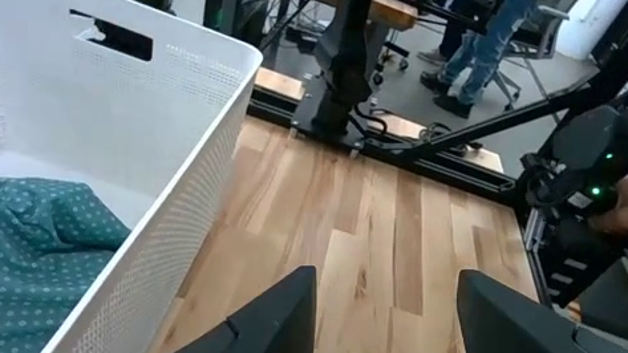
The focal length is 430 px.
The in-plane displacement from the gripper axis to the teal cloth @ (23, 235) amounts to 243 mm to the left and 58 mm down.
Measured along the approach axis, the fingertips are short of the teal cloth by 183 mm.
